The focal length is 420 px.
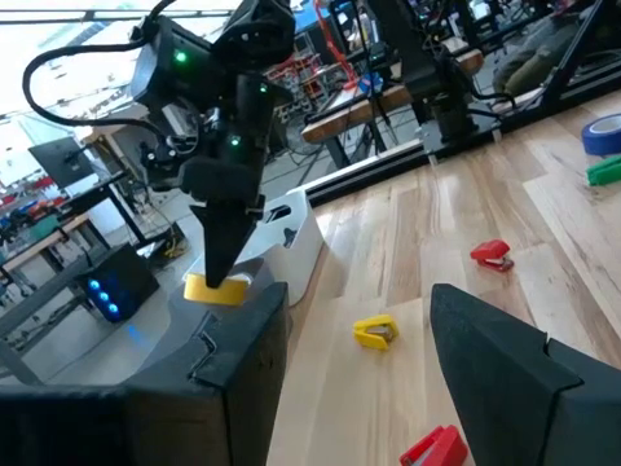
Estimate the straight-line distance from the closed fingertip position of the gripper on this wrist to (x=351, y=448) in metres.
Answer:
0.234

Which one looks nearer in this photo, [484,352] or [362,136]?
[484,352]

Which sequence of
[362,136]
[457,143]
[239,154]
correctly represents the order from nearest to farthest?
[239,154]
[457,143]
[362,136]

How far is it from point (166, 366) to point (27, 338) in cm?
397.5

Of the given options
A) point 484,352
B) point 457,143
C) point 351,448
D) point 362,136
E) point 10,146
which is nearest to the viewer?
point 484,352

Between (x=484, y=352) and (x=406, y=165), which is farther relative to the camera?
(x=406, y=165)

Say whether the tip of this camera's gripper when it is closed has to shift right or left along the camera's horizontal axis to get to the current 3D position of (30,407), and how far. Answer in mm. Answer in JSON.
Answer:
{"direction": "left", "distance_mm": 39}

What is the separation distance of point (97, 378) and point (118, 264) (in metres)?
1.024

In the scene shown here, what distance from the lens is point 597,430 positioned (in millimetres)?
50

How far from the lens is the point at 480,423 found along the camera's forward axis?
8.0 cm

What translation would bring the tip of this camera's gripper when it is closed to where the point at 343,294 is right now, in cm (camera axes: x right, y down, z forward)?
(2.4, 5.2, 38.0)

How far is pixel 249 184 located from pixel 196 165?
0.045 m

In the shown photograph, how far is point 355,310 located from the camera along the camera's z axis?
44.7 centimetres

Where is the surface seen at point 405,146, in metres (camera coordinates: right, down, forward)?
(0.184, -0.165, 0.801)

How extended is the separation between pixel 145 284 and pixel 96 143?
1.831 meters

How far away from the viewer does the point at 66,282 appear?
3.382 meters

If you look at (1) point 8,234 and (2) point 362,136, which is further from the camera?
(1) point 8,234

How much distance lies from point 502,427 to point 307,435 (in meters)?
0.288

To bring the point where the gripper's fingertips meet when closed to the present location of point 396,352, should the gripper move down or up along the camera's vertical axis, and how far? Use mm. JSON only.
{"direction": "down", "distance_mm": 84}

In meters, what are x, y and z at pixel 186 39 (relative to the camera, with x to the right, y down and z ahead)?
(-0.111, -0.175, 0.384)

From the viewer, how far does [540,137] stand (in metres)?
0.598

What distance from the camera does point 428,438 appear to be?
266 millimetres

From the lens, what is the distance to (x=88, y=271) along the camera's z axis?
3342 millimetres

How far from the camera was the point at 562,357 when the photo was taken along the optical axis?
65 mm

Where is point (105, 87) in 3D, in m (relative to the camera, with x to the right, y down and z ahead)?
(-2.242, -1.595, 4.685)

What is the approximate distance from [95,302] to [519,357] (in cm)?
384.8

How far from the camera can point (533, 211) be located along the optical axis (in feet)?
1.458
